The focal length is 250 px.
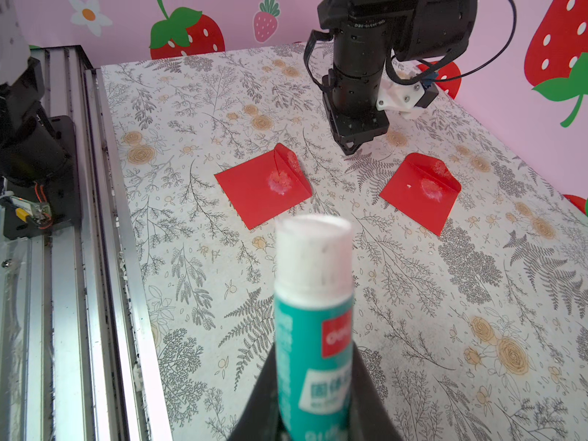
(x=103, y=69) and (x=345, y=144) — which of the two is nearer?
(x=345, y=144)

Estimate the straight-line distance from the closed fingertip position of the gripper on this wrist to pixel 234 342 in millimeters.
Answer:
188

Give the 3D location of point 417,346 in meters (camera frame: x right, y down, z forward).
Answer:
(0.141, 0.133, 0.274)

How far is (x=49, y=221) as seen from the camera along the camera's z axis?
0.307 meters

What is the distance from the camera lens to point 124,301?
0.286 m

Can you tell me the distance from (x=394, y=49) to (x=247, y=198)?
0.244 m

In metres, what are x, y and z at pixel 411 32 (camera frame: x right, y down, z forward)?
(0.112, -0.167, 0.225)

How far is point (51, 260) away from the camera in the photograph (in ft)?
0.995

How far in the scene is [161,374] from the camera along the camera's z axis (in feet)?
0.787

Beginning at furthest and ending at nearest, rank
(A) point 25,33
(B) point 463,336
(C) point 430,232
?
(A) point 25,33 → (C) point 430,232 → (B) point 463,336

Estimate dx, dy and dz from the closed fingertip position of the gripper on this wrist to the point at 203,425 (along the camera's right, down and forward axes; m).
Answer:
(-0.085, 0.115, 0.127)

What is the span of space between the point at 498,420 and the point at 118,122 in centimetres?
61.8

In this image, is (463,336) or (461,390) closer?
(461,390)

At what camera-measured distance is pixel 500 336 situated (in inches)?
11.30

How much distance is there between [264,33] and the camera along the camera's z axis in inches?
24.51

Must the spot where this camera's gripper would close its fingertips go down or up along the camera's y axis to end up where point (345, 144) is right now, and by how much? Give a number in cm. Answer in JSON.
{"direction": "up", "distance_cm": 14.4}

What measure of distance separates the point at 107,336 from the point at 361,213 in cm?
33.0

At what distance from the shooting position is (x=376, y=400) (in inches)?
2.63

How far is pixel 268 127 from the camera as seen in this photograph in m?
0.447

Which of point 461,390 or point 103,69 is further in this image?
point 103,69

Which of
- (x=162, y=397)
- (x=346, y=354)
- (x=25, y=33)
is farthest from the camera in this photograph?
(x=25, y=33)

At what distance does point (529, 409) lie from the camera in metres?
0.249

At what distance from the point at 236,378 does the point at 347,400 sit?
213mm

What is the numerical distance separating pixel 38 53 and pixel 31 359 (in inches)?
20.36

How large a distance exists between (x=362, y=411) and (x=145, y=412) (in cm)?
25.8

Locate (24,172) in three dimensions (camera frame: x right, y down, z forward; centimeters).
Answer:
(-31.5, -5.3, 31.3)

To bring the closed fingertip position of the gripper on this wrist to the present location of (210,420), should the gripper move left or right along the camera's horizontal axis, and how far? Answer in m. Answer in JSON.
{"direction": "left", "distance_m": 0.080}
